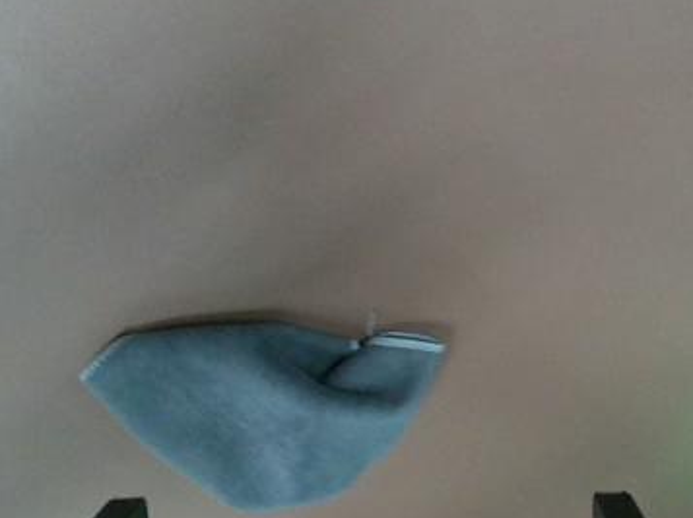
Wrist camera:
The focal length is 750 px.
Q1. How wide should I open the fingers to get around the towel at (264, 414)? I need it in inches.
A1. 5.1 inches

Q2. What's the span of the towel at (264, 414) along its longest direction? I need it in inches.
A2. 7.8 inches

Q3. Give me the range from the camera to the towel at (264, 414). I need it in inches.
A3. 18.9 inches

